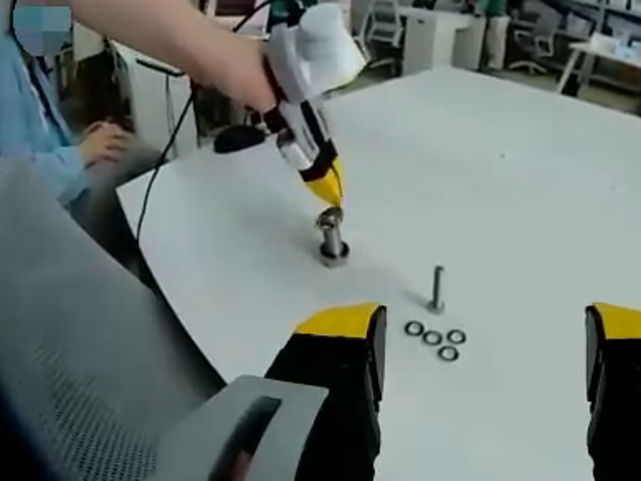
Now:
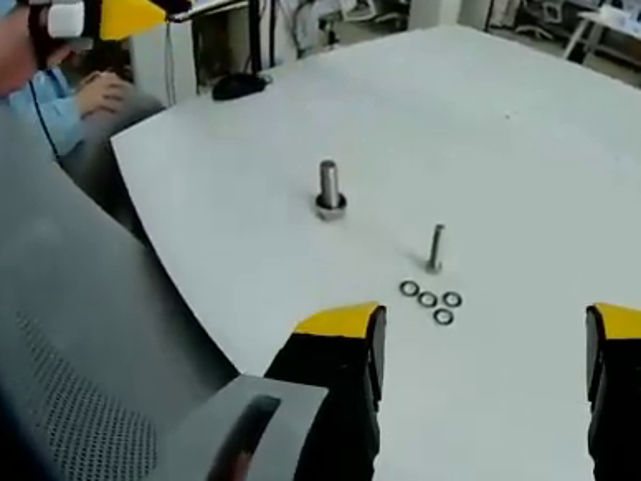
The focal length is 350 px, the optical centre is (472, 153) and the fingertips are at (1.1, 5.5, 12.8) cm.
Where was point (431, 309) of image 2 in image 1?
[436, 346]
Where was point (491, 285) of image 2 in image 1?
[494, 320]
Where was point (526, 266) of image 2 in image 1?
[527, 300]
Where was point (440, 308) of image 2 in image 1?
[445, 345]
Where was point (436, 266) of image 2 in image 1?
[439, 306]
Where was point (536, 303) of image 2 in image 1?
[537, 334]
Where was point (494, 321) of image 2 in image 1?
[498, 355]
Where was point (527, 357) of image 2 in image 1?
[531, 386]
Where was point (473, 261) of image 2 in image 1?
[474, 298]
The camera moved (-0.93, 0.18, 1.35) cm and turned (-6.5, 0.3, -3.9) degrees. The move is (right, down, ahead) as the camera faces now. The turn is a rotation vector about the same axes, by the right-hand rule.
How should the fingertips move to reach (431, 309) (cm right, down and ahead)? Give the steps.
Match in image 1: (436, 346)
Lens distortion: too large to triangulate
Depth ≈ 29.9 cm
Right of the camera ≈ -3.7 cm
Down from the camera ≈ 14.4 cm
Offset = (right, down, depth) − fingertips = (-3.7, 14.4, 29.9) − (1.1, 5.5, 12.8) = (-4.8, 8.9, 17.1) cm
Would closing now pinch that exact spot? no
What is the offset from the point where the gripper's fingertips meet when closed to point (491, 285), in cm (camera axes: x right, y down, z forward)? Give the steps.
Match in image 1: (494, 320)
Lens distortion: too large to triangulate
Depth ≈ 33.6 cm
Right of the camera ≈ 1.9 cm
Down from the camera ≈ 13.3 cm
Offset = (right, down, depth) − fingertips = (1.9, 13.3, 33.6) − (1.1, 5.5, 12.8) = (0.8, 7.8, 20.8) cm
Would closing now pinch that exact spot? no
